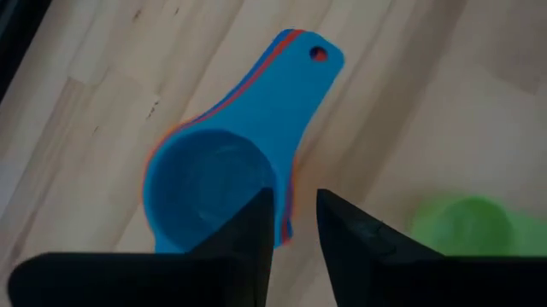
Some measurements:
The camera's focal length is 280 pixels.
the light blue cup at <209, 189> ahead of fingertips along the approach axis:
4.5 centimeters.
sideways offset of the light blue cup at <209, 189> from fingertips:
Left: 4.7 centimeters.
